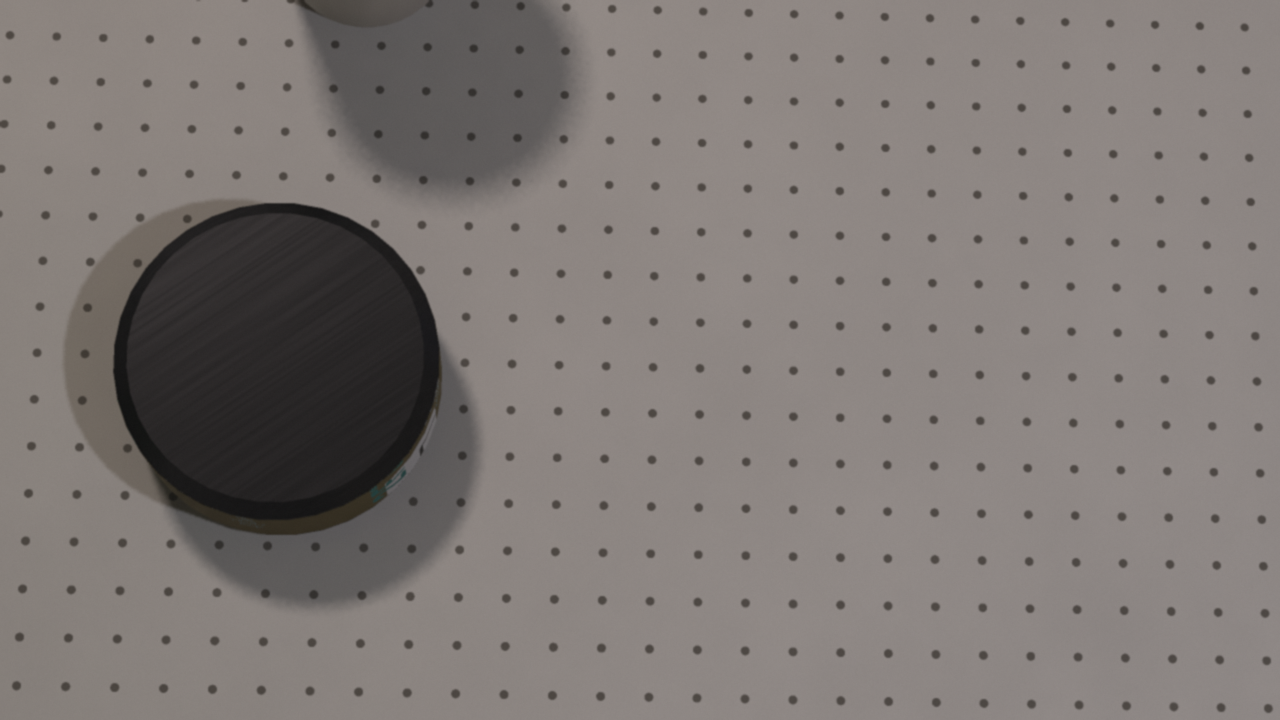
the spot at x=910, y=499 z distance from camera = 748 mm
viewer distance to the can @ x=279, y=368 = 712 mm
distance camera to the spot at x=282, y=432 = 708 mm
measured depth of the spot at x=464, y=105 = 765 mm
